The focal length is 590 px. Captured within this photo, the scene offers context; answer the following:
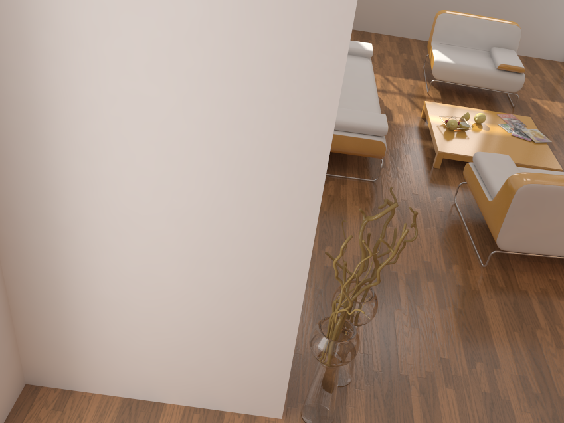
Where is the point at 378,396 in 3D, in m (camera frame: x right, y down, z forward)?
(0.45, 0.86, 2.73)

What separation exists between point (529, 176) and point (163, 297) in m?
2.21

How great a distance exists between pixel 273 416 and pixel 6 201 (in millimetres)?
1390

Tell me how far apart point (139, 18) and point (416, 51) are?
5.95m

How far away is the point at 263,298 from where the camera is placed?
7.17ft

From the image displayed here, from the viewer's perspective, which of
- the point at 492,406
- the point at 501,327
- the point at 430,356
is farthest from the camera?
the point at 501,327

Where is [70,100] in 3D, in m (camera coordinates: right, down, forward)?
(-0.64, -0.33, 1.81)

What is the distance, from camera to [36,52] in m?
1.74

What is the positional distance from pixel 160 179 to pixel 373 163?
2902mm

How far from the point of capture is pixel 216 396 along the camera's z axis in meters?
2.52

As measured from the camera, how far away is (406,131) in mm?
5174

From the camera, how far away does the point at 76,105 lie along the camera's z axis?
182 cm

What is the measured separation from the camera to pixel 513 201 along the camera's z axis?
3321mm

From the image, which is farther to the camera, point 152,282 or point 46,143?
point 152,282

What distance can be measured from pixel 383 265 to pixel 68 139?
1156 mm

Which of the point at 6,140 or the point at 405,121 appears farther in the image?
the point at 405,121

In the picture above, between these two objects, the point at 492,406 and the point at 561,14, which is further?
the point at 561,14

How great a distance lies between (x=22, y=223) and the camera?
6.86 ft

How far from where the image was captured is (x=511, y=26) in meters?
6.11

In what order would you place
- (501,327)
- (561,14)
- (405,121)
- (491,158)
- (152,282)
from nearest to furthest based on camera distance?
(152,282)
(501,327)
(491,158)
(405,121)
(561,14)

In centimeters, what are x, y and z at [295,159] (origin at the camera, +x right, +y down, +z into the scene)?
(4, -16, 185)

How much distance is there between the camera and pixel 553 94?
641 cm

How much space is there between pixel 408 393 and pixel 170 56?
1913 mm
